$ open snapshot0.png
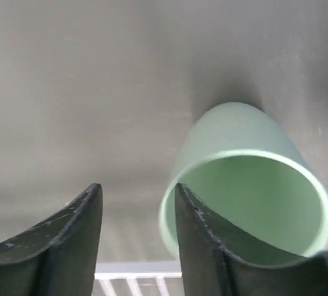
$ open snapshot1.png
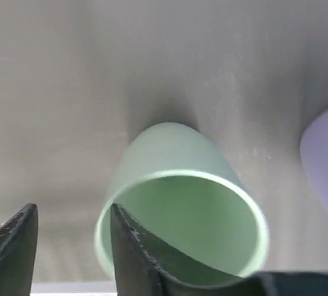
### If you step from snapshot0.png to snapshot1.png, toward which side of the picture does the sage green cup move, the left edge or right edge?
Left edge

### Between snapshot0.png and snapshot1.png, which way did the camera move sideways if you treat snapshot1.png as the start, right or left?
Left

